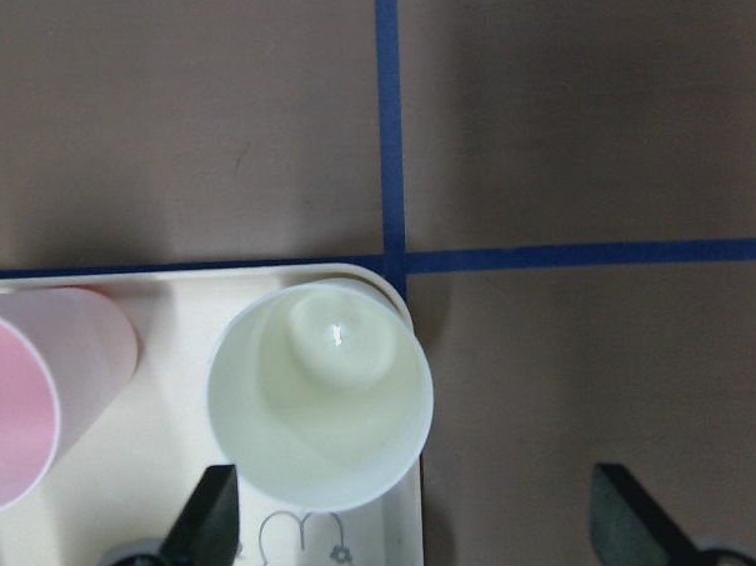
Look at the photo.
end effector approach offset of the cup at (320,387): 8 centimeters
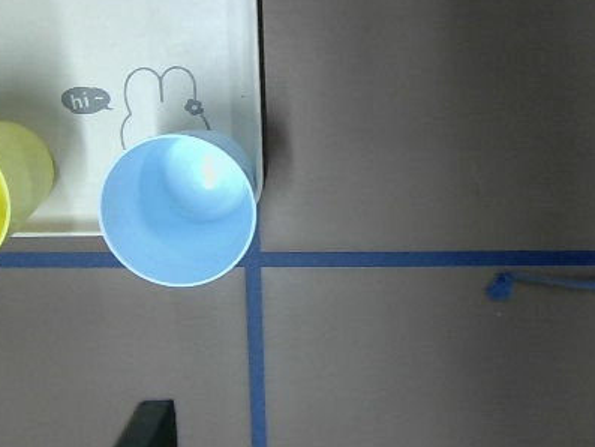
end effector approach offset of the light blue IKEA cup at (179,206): 24 centimeters
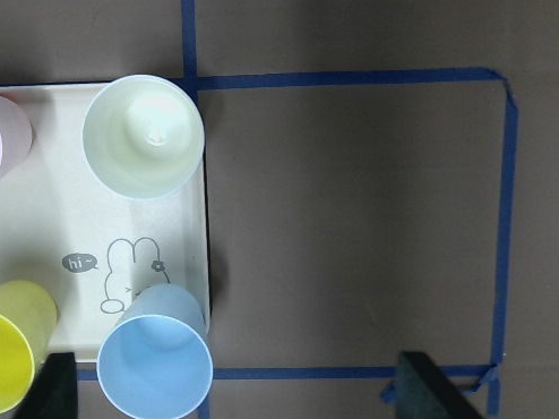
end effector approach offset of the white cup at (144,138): 25 centimeters
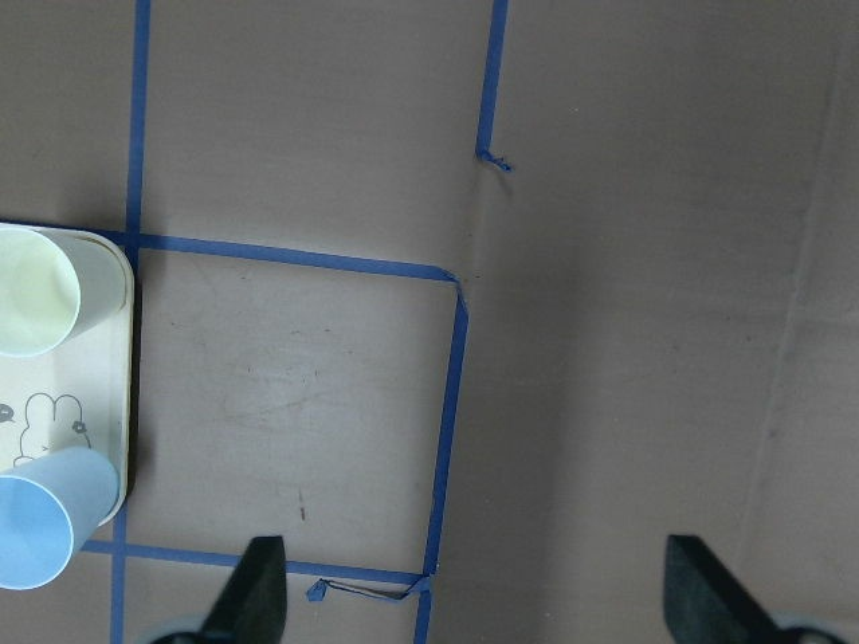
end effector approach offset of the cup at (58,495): 23 centimeters
